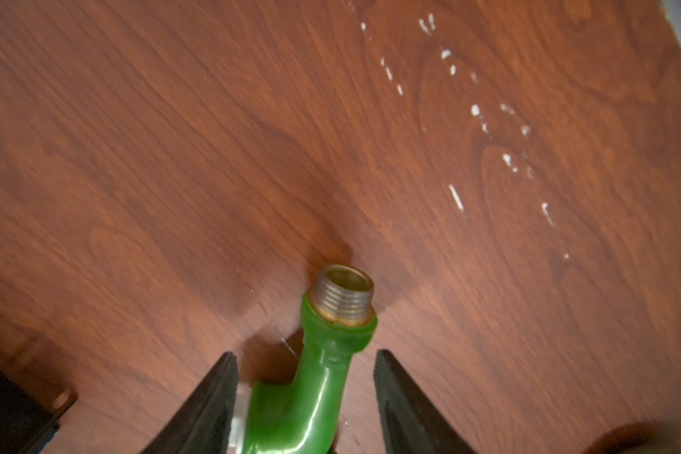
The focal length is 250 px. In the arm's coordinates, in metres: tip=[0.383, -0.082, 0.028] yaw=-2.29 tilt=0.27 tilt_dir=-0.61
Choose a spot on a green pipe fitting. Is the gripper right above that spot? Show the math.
Green pipe fitting: pixel (326, 377)
Spot straight below the gripper: (312, 369)
Offset right in the image ≈ 0.005 m
Offset up in the image ≈ 0.002 m
Image right, in the arm's axes = (cos(yaw), sin(yaw)) = (cos(-2.29), sin(-2.29)) = (-0.659, -0.752)
Image up, in the arm's axes = (-sin(yaw), cos(yaw)) = (0.752, -0.659)
Move = offset right * image right + offset up * image up = 0.005 * (-0.659, -0.752) + 0.002 * (0.752, -0.659) = (-0.002, -0.005) m
New position = tip + move = (0.383, -0.082) + (-0.002, -0.005) = (0.381, -0.087) m
Length of the move = sqrt((-0.002)^2 + (-0.005)^2) = 0.005 m
Lined up (within 0.02 m)? 0.005 < 0.02, so yes
